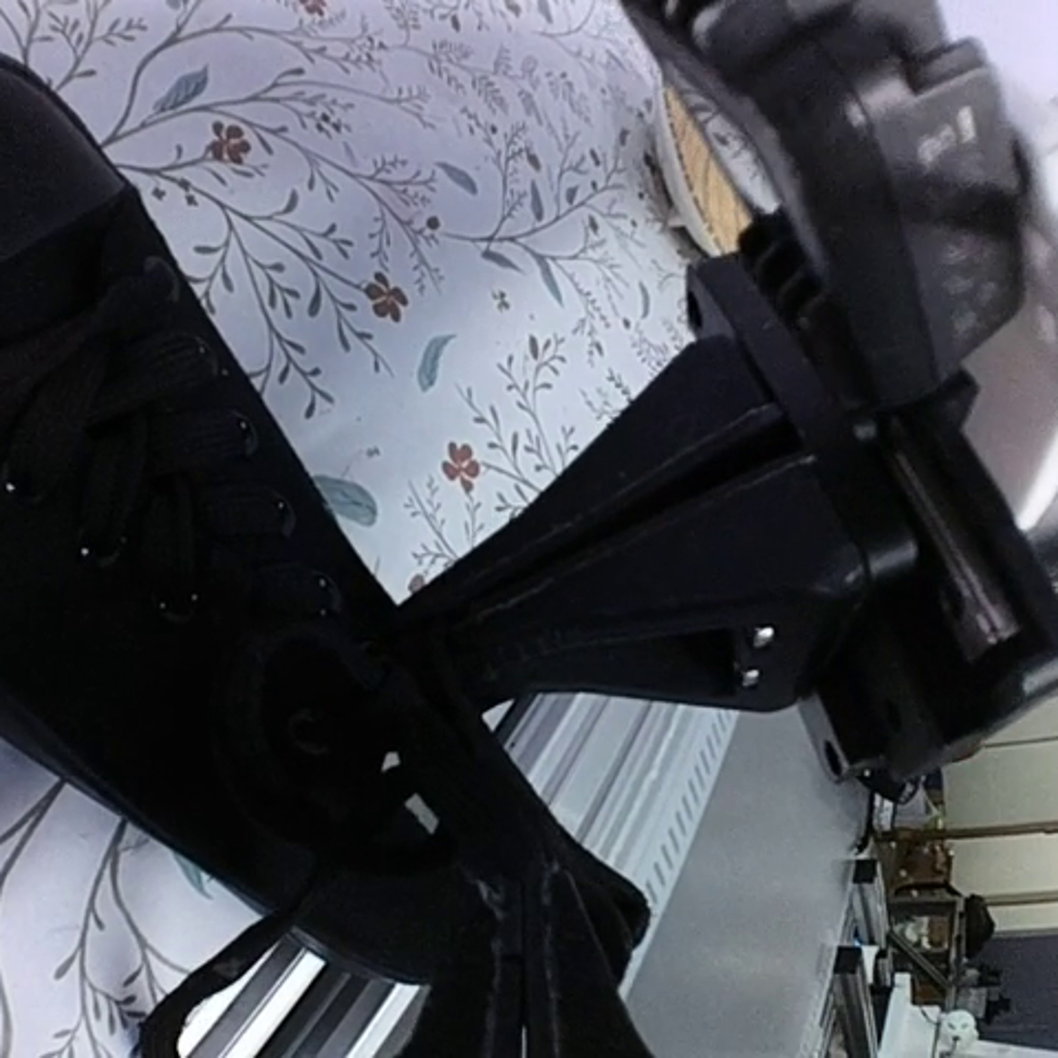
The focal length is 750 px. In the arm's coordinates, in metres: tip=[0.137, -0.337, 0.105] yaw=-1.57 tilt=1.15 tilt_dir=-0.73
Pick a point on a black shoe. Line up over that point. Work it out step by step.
Black shoe: pixel (73, 512)
Where the gripper would land: (241, 846)
Gap right in the image ≈ -0.043 m
Gap up in the image ≈ 0.056 m
Image right, in the arm's axes = (cos(yaw), sin(yaw)) = (cos(-1.57), sin(-1.57)) = (0.001, -1.000)
Image up, in the arm's axes = (-sin(yaw), cos(yaw)) = (1.000, 0.001)
Move = gap right · image right + gap up · image up = -0.043 · (0.001, -1.000) + 0.056 · (1.000, 0.001) = (0.056, 0.043) m
Goal = tip + move = (0.137, -0.337) + (0.056, 0.043) = (0.193, -0.294) m
Length of the move = √(0.056² + 0.043²) = 0.071 m
Lined up before the move (within 0.02 m)? 0.071 ≥ 0.02, so no
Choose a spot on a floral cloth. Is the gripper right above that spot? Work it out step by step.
Floral cloth: pixel (406, 199)
Where the gripper would land: (241, 846)
Gap right in the image ≈ 0.063 m
Gap up in the image ≈ 0.211 m
Image right, in the arm's axes = (cos(yaw), sin(yaw)) = (cos(-1.57), sin(-1.57)) = (0.001, -1.000)
Image up, in the arm's axes = (-sin(yaw), cos(yaw)) = (1.000, 0.001)
Move = gap right · image right + gap up · image up = 0.063 · (0.001, -1.000) + 0.211 · (1.000, 0.001) = (0.211, -0.063) m
Goal = tip + move = (0.137, -0.337) + (0.211, -0.063) = (0.348, -0.400) m
Length of the move = √(0.211² + (-0.063)²) = 0.220 m
Lined up (within 0.02 m)? 0.220 ≥ 0.02, so no
